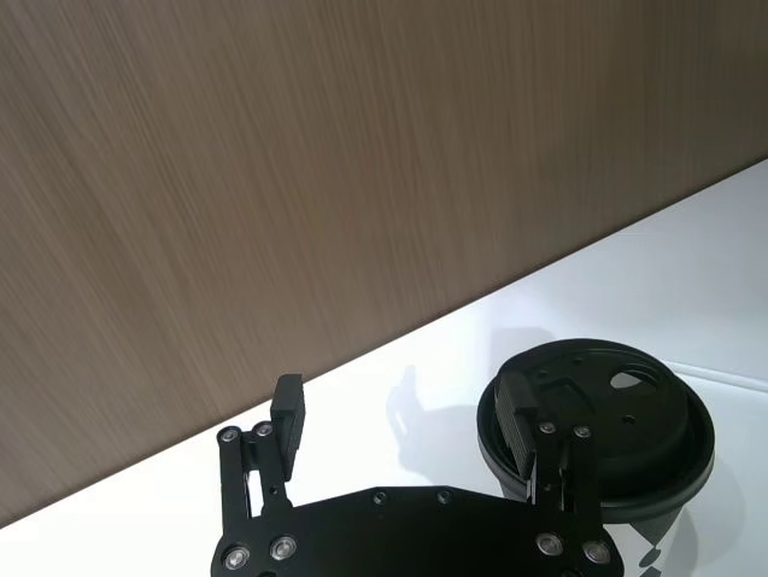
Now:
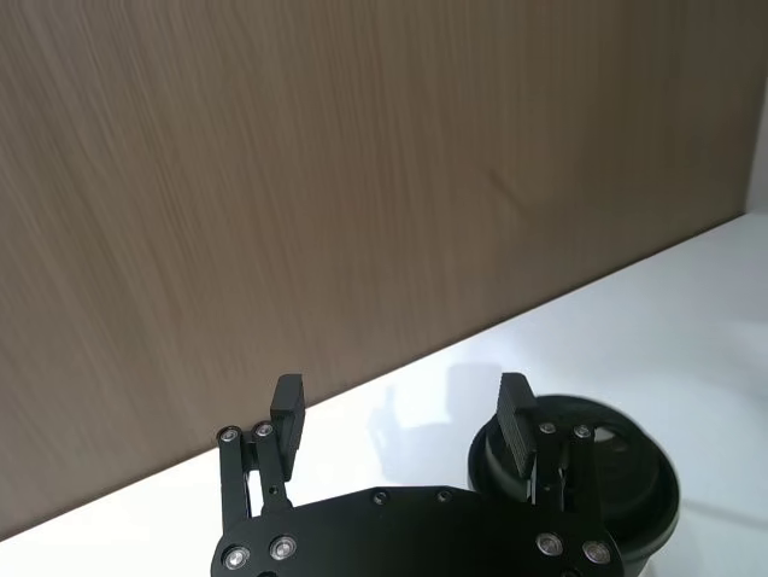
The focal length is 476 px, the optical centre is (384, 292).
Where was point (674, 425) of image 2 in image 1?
[716, 371]
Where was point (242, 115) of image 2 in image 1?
[231, 67]
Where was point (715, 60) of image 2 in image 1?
out of view
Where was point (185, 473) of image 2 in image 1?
[206, 441]
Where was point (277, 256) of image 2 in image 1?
[282, 216]
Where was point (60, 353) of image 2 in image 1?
[71, 326]
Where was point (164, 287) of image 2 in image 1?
[168, 255]
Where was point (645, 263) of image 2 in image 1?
[683, 205]
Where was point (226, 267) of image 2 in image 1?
[229, 231]
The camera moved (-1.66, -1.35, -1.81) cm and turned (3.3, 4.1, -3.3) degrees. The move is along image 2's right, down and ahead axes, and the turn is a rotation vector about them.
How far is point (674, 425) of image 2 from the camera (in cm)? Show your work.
In image 1: (716, 371)
Lens distortion: small
Without the rotation = (716, 371) rotated by (-3.3, -4.1, 3.3) degrees = (666, 413)
Disparity in y = 413 - 425 = -12 px
Pixels from centre = 413 - 292 = 121 px
Depth = (focal length * move down - pixels from centre * move ahead) / disparity = (476 * (-1.35) - 121 * (-1.81)) / (-12) = (-642.6 - (-219.01)) / (-12) = -423.59 / (-12) = 35.3 cm
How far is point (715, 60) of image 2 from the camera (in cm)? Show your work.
In image 1: out of view, so can't triangulate
Depth ≈ 54.8 cm
